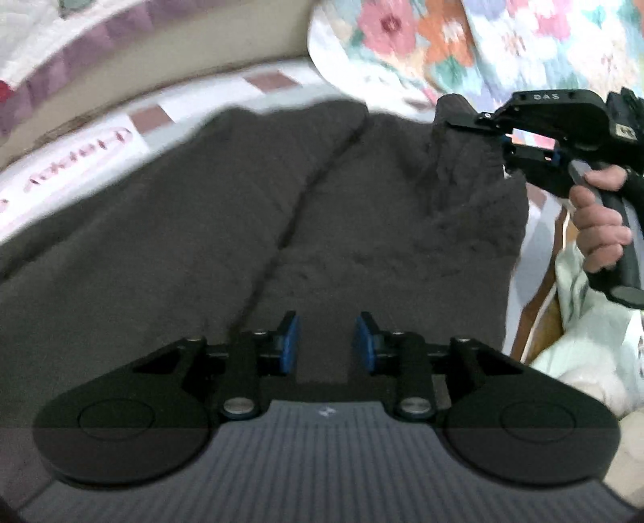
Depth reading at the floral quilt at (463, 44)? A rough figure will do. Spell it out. Forty-three centimetres.
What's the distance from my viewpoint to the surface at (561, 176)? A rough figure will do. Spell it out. Twenty centimetres.
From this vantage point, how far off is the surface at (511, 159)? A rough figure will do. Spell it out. Twenty-three centimetres.
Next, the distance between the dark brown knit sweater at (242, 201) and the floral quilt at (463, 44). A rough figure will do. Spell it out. Fifty-two centimetres.
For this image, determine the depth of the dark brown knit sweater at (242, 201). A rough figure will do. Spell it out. Twenty-three centimetres.
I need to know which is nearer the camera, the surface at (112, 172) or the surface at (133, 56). The surface at (112, 172).
